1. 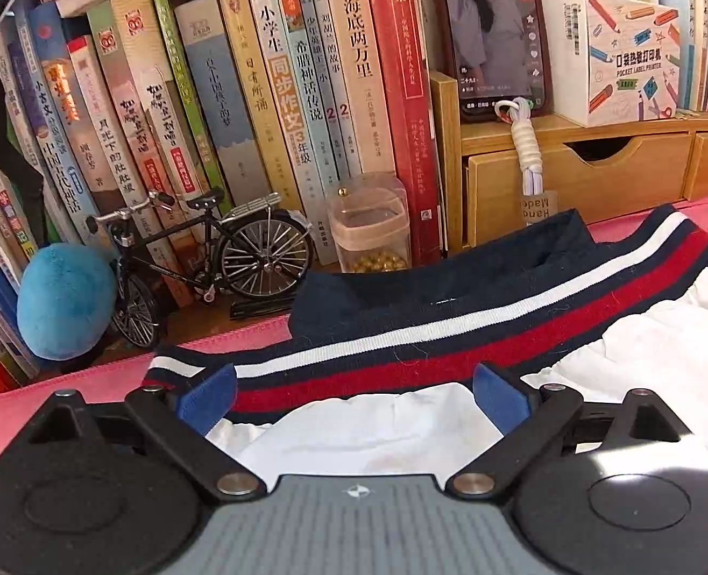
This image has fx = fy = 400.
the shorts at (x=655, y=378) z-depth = 5.2 inches
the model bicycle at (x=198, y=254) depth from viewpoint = 10.0 inches
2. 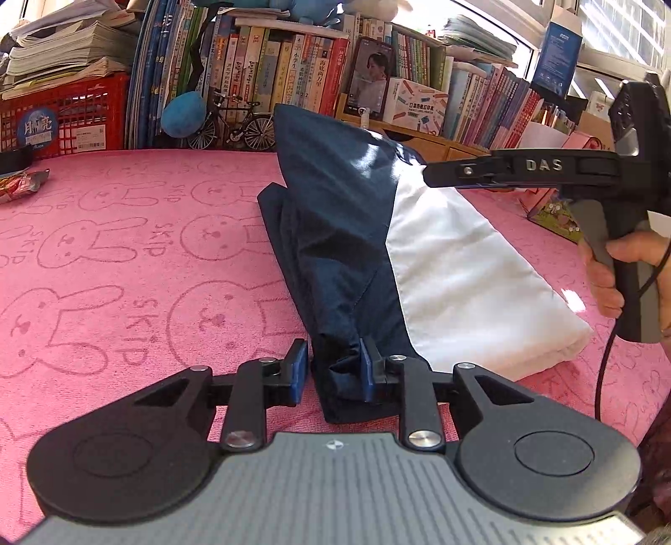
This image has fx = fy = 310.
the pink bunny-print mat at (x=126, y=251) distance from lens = 8.1 inches
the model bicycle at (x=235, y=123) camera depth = 18.7 inches
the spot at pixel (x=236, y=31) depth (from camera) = 15.2 inches
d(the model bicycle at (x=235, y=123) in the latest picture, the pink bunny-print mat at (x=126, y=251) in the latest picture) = 14.1 inches
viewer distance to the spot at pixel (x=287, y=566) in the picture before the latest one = 1.7 inches
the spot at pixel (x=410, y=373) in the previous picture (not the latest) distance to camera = 6.8 inches
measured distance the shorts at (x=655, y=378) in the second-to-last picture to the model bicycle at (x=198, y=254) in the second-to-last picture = 10.6 inches
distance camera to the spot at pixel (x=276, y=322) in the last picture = 7.4 inches
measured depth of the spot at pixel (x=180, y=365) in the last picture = 5.6 inches
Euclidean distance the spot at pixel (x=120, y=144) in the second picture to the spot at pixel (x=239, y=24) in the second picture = 10.8 inches
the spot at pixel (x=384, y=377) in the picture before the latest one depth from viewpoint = 6.8 inches
